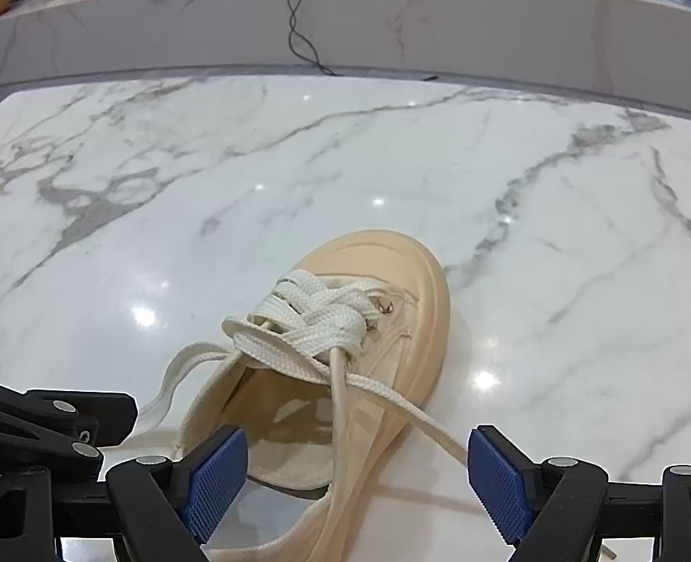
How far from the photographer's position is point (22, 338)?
374 millimetres

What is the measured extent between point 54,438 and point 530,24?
152.4 centimetres

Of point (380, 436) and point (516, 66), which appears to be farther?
point (516, 66)

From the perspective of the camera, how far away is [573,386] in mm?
306

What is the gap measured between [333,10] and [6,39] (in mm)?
1419

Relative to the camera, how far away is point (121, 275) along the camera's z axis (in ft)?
1.34

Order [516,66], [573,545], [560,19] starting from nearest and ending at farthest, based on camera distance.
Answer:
[573,545]
[560,19]
[516,66]

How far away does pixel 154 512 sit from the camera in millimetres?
79

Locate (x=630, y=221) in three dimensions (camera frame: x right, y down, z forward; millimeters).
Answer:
(228, -49, 405)

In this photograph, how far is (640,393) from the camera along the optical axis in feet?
0.97

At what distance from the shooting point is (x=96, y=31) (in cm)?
171.7

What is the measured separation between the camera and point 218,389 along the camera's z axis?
22.4 centimetres

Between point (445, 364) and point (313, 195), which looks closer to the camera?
point (445, 364)

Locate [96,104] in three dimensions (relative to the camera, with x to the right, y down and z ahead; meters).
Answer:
(-0.324, -0.231, 0.653)

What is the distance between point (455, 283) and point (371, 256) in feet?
0.30

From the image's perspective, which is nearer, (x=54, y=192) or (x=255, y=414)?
(x=255, y=414)

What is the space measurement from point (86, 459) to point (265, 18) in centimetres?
166.4

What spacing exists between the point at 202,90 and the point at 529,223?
424 mm

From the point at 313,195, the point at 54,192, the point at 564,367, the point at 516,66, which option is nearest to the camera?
the point at 564,367

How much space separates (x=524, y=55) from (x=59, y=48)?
1.65 meters

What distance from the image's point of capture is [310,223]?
432 millimetres

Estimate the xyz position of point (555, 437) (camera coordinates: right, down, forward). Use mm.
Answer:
(115, 86, 284)

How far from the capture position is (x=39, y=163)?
563 millimetres
